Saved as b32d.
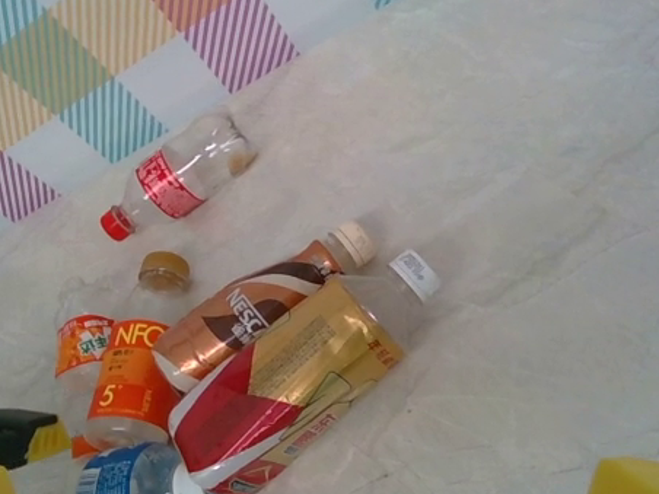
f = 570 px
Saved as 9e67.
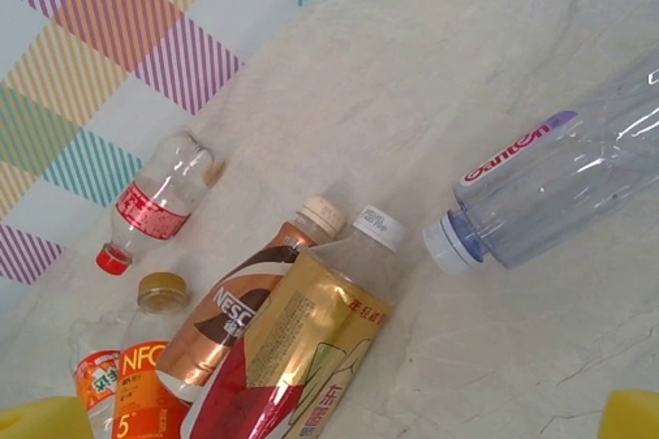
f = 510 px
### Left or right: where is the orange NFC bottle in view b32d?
left

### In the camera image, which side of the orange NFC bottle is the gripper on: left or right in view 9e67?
right

